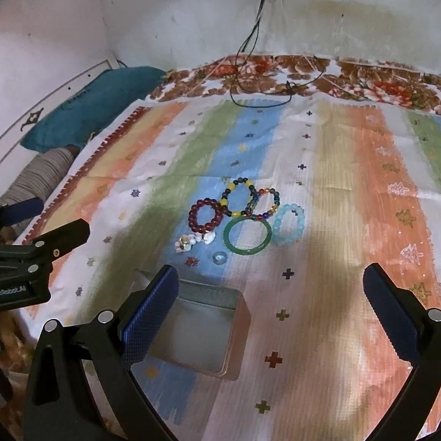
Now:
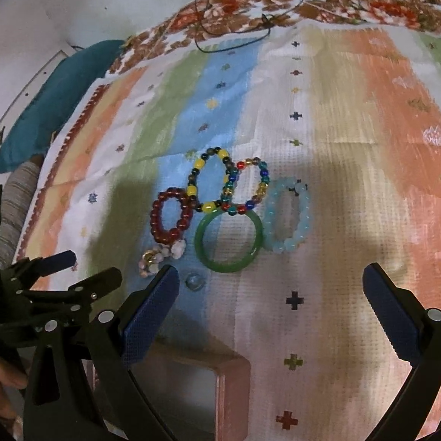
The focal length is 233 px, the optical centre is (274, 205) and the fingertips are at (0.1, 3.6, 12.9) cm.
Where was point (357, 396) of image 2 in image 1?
[326, 341]
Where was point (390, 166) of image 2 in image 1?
[360, 205]
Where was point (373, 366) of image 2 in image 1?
[338, 320]
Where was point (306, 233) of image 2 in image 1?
[300, 237]
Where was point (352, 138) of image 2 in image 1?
[337, 185]
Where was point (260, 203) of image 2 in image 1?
[271, 216]
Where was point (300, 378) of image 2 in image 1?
[287, 325]
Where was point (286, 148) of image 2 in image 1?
[293, 186]
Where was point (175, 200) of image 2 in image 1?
[210, 207]
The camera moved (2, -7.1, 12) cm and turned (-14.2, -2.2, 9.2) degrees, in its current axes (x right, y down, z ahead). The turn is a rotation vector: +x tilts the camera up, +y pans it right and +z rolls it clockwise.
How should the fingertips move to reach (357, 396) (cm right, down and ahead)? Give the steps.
Match in image 1: (326, 341)
Lens distortion: too large to triangulate
Depth ≈ 13.4 cm
Right of the camera ≈ 6.8 cm
Down from the camera ≈ 15.8 cm
From the fingertips = (right, down, depth) − fingertips = (6.8, 15.8, 13.4) − (0.1, 3.6, 12.9) = (6.7, 12.2, 0.5) cm
Would closing now pinch that exact spot? no
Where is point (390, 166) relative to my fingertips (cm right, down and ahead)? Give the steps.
Match in image 1: (360, 205)
Lens distortion: too large to triangulate
Depth ≈ 23.2 cm
Right of the camera ≈ 12.8 cm
Down from the camera ≈ -4.3 cm
From the fingertips = (right, down, depth) − fingertips = (12.8, -4.3, 23.2) − (0.1, 3.6, 12.9) = (12.7, -7.9, 10.3) cm
Would closing now pinch that exact spot? no
